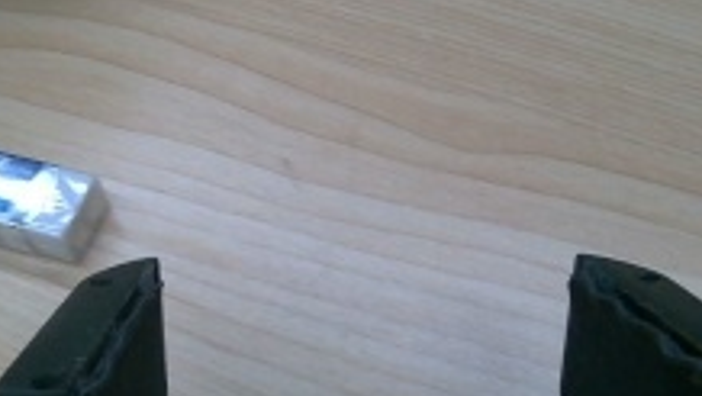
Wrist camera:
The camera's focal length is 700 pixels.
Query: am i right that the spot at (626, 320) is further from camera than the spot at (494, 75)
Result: No.
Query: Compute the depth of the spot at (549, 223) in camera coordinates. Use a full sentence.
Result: The depth of the spot at (549, 223) is 15.9 centimeters.
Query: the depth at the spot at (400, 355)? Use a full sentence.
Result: The range from the camera to the spot at (400, 355) is 13.9 centimeters.
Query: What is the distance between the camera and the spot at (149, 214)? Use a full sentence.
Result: Seen from the camera, the spot at (149, 214) lies at a depth of 15.7 centimeters.
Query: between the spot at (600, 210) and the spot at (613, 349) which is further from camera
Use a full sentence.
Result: Out of the spot at (600, 210) and the spot at (613, 349), the one further from the camera is the spot at (600, 210).
